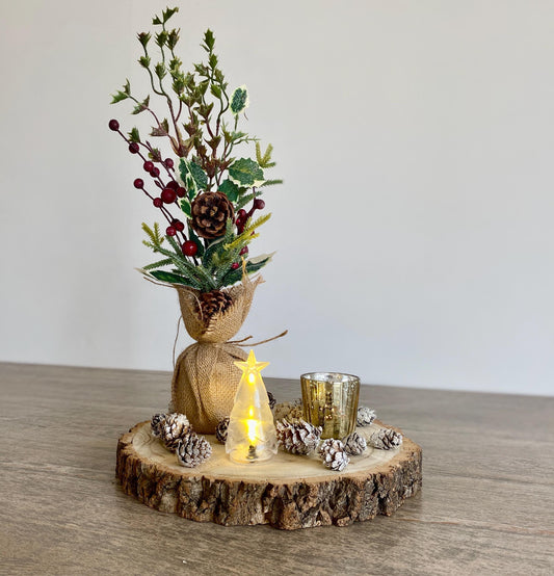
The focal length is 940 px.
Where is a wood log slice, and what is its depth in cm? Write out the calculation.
Location: (267, 483)
Opposite edges: (117, 477), (419, 488)
Size in pixels = √((419 − 117)² + (488 − 477)²) = 302 px
Actual size ≈ 27.7 cm
Depth = focal length × actual size / size in pixels = 940 × 27.7 / 302 = 86.2 cm
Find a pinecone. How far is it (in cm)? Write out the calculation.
Location: (211, 214)
Opposite edges: (202, 237), (219, 192)
Size in pixels = √((219 − 202)² + (237 − 192)²) = 48 px
Actual size ≈ 4.8 cm
Depth = focal length × actual size / size in pixels = 940 × 4.8 / 48 = 94.0 cm
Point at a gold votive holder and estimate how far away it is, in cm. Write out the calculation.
Location: (331, 402)
Opposite edges: (320, 372), (343, 437)
Size in pixels = √((343 − 320)² + (437 − 372)²) = 69 px
Actual size ≈ 6.9 cm
Depth = focal length × actual size / size in pixels = 940 × 6.9 / 69 = 94.0 cm
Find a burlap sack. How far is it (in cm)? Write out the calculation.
Location: (209, 359)
Opposite edges: (194, 429), (244, 276)
Size in pixels = √((244 − 194)² + (429 − 276)²) = 161 px
Actual size ≈ 17.0 cm
Depth = focal length × actual size / size in pixels = 940 × 17.0 / 161 = 99.3 cm
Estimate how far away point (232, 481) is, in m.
0.85
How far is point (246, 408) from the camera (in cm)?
91.2
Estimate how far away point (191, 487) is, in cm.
86.2
